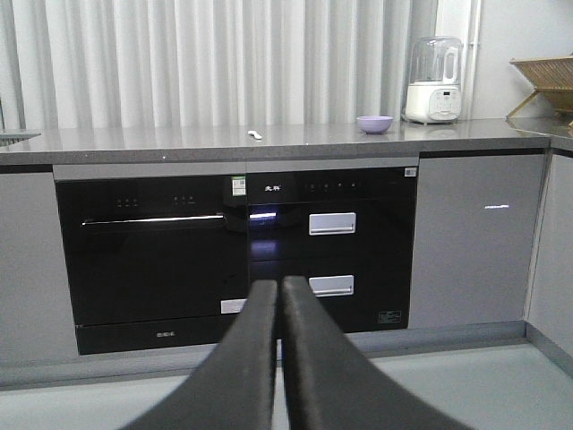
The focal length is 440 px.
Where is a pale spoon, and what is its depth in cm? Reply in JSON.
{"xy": [255, 134], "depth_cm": 159.7}
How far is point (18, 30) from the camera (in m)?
1.812
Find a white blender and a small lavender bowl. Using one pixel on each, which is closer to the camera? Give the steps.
White blender: at (431, 80), depth ≈ 194.5 cm
Small lavender bowl: at (375, 124), depth ≈ 159.9 cm
Depths: 159.9 < 194.5
Closer: small lavender bowl
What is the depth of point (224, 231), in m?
1.467
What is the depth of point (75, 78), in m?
1.921
